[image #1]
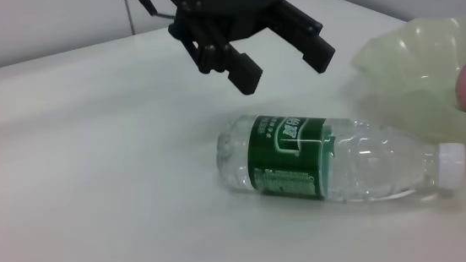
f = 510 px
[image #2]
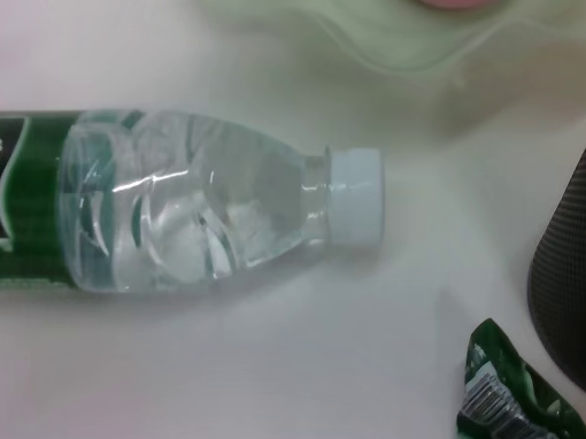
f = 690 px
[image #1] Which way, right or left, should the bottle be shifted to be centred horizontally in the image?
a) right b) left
b
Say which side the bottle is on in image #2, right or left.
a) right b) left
b
